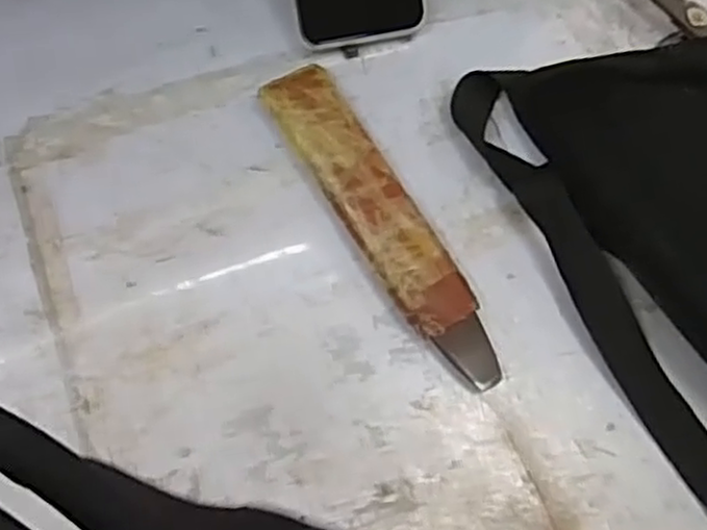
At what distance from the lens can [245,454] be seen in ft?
1.161

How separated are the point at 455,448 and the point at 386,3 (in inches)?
9.51

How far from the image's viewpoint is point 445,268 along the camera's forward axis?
1.228ft

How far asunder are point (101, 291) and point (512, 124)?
0.237 m

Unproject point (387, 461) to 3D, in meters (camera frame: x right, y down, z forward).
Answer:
(0.014, 0.090, 0.358)

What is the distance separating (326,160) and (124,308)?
12.6 centimetres

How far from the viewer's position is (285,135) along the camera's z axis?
1.273 ft

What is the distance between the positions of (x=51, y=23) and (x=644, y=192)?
33.3 centimetres

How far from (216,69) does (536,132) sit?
180 millimetres

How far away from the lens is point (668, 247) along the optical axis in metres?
0.374

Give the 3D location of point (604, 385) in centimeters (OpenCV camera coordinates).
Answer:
(11.8, 5.6, 37.9)

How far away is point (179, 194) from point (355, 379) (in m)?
0.131

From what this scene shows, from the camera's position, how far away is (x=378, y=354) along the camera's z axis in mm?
373

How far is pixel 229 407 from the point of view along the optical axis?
1.170 feet

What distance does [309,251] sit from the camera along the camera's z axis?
38.3 centimetres

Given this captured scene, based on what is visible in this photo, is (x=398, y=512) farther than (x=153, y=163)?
No

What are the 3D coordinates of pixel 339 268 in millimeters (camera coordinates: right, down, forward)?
(-8, 1, 382)

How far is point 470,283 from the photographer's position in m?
0.387

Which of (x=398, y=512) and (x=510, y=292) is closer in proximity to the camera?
(x=398, y=512)

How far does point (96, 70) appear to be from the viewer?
40.6cm
